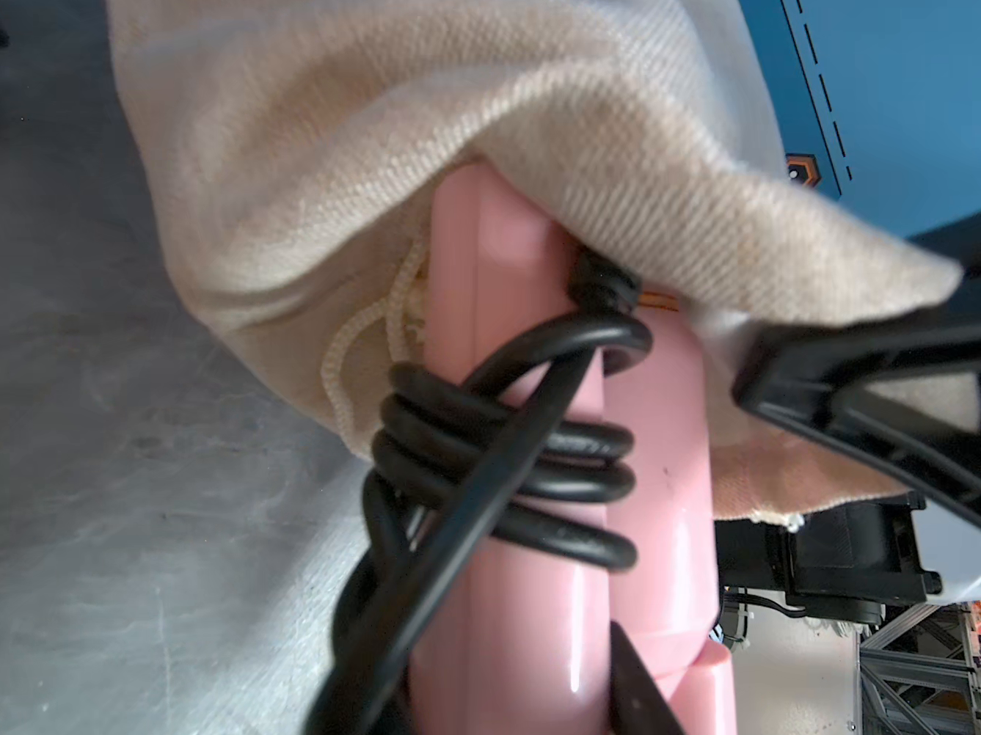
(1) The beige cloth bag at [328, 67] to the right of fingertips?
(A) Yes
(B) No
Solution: B
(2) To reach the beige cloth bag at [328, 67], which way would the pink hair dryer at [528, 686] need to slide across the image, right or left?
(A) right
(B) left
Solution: B
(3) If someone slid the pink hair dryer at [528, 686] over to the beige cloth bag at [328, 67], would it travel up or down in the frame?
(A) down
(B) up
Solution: B
